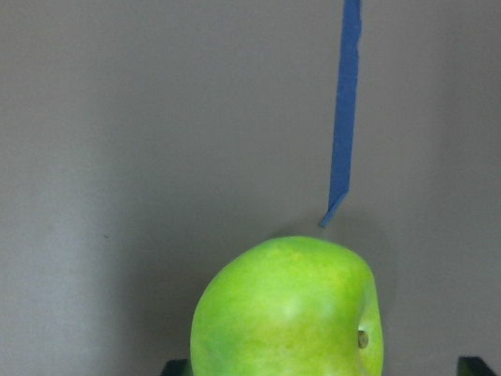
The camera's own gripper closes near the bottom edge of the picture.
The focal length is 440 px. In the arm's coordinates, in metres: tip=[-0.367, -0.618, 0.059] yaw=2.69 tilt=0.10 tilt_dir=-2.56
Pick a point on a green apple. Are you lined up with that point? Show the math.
Green apple: at (288, 336)
Going straight down, the gripper lands at: (321, 367)
Error right in the picture ≈ -0.011 m
Error up in the picture ≈ 0.012 m
Picture right, in the arm's axes = (cos(yaw), sin(yaw)) = (cos(2.69), sin(2.69)) = (-0.900, 0.436)
Picture up, in the arm's axes = (-sin(yaw), cos(yaw)) = (-0.436, -0.900)
Move = error right * picture right + error up * picture up = -0.011 * (-0.900, 0.436) + 0.012 * (-0.436, -0.900) = (0.005, -0.016) m
New position = tip + move = (-0.367, -0.618) + (0.005, -0.016) = (-0.362, -0.634) m
Distance to move = sqrt(0.005^2 + (-0.016)^2) = 0.017 m
Lined up (within 0.02 m)? 0.017 < 0.02, so yes
